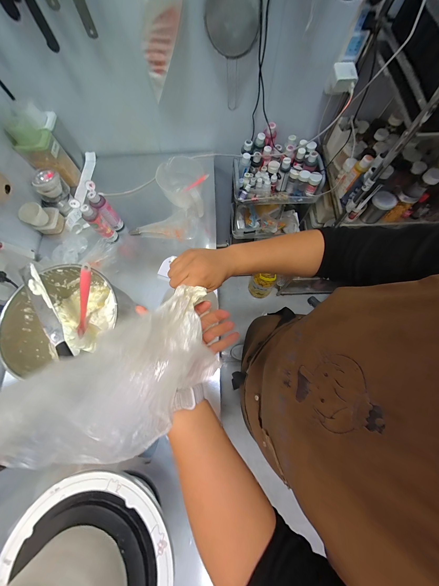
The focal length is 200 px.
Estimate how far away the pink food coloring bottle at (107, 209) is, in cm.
63.9
